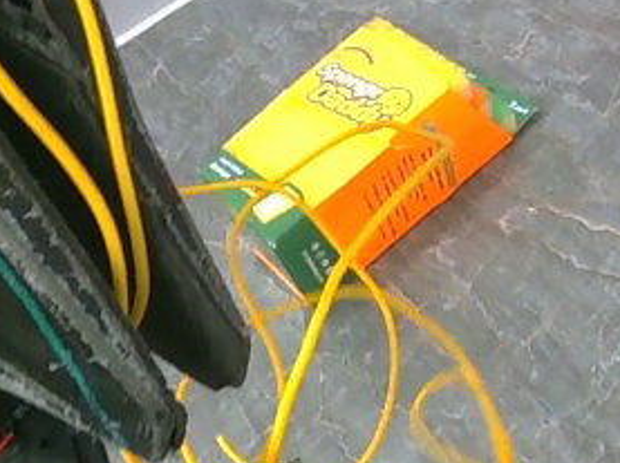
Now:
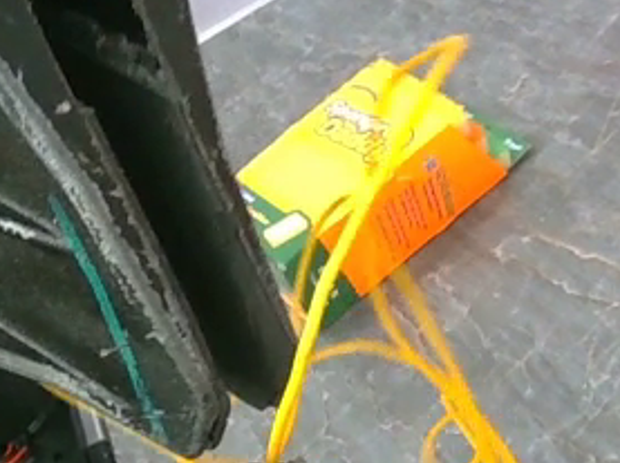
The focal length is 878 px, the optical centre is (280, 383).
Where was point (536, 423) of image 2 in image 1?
[542, 408]
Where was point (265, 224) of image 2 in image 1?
[254, 199]
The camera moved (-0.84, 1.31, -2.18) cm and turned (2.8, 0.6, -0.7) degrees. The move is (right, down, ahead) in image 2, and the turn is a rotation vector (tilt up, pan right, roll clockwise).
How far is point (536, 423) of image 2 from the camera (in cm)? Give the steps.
Match in image 1: (542, 408)
Lens distortion: small
Corrected for the turn = (542, 408) rotated by (-2.8, -0.6, 0.7) degrees = (532, 454)
Shift in y = 454 - 423 = 31 px
Pixels from centre = 454 - 383 = 71 px
Depth = (focal length × move down - pixels from centre × move ahead) / shift = (878 × 1.31 - 71 × (-2.18)) / 31 = (1150.18 - (-154.78)) / 31 = 1304.96 / 31 = 42.1 cm
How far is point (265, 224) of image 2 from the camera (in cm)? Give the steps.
Match in image 1: (254, 199)
Lens distortion: small
Corrected for the turn = (254, 199) rotated by (-2.8, -0.6, 0.7) degrees = (247, 243)
Shift in y = 243 - 224 = 19 px
Pixels from centre = 243 - 383 = -140 px
Depth = (focal length × move down - pixels from centre × move ahead) / shift = (878 × 1.31 - (-140) × (-2.18)) / 19 = (1150.18 - 305.2) / 19 = 844.98 / 19 = 44.5 cm
